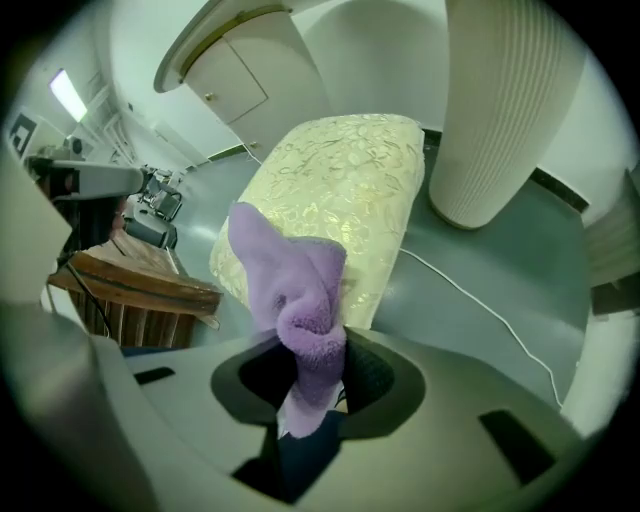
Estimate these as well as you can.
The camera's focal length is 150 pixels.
measured depth of the spot at pixel <301, 184>: 16.4cm.
the purple cloth at <300, 290> distance to camera: 7.1cm.
the spot at pixel <272, 124> camera range: 37.0cm.
nearest pick (the spot at pixel <431, 299>, the spot at pixel <434, 150>): The spot at pixel <431, 299>.
the spot at pixel <326, 217> vs the spot at pixel <220, 220> nearer: The spot at pixel <326, 217>.
